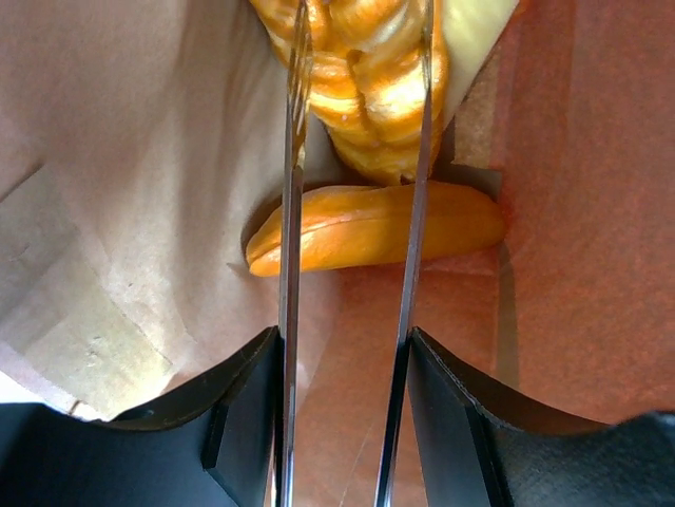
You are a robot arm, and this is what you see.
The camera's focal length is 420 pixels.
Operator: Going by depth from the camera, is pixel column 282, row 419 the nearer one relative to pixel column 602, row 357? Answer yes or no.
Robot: Yes.
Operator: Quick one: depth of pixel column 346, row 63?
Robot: 20.8 centimetres.
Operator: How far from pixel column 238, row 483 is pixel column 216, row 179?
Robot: 17.5 centimetres.
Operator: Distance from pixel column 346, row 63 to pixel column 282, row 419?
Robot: 17.0 centimetres.
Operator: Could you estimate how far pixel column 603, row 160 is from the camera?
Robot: 21.0 centimetres.
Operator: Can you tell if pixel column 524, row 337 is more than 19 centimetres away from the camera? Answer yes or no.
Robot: Yes.
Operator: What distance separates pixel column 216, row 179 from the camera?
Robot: 22.7 centimetres.
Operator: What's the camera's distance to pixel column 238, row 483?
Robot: 8.5 centimetres.
